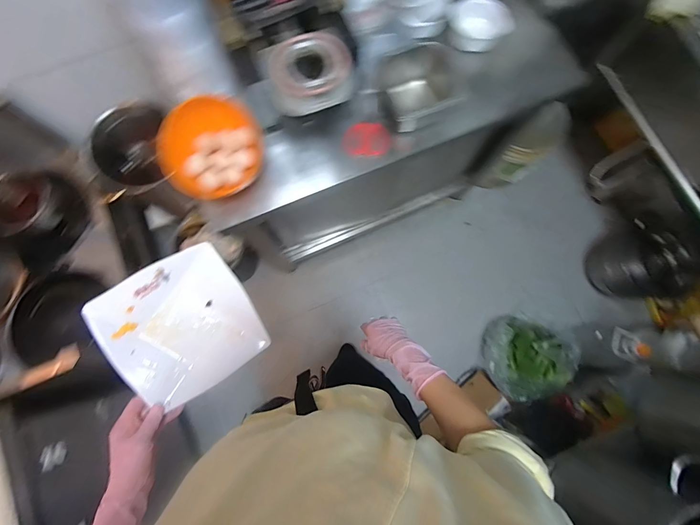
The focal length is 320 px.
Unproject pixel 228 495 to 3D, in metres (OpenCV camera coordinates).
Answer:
(-0.101, 0.195, 0.272)

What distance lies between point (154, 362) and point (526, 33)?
1.232m

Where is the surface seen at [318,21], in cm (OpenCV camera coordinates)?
(-6.2, -47.1, 63.3)

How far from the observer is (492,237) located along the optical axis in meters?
1.482

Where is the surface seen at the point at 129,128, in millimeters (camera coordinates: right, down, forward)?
(-721, -439, 1060)

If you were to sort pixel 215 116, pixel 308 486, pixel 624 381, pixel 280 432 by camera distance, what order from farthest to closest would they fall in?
pixel 624 381, pixel 215 116, pixel 280 432, pixel 308 486

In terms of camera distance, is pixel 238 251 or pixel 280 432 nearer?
pixel 280 432

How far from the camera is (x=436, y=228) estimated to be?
1.502 m

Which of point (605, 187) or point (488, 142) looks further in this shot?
point (605, 187)

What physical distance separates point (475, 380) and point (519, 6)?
50.28 inches

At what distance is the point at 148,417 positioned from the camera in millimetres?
470

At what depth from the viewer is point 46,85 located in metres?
0.958

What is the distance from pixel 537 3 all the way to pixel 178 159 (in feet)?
3.471

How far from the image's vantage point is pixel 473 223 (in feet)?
4.890

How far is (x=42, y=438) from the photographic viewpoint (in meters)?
0.739

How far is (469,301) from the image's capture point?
1390 mm

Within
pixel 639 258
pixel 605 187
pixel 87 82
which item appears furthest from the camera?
pixel 605 187

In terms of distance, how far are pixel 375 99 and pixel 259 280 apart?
3.282ft

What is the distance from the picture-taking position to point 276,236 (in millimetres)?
1290

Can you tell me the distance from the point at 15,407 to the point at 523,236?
5.762ft

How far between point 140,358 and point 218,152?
451mm

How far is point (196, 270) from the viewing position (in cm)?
50.5

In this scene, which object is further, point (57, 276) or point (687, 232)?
point (687, 232)
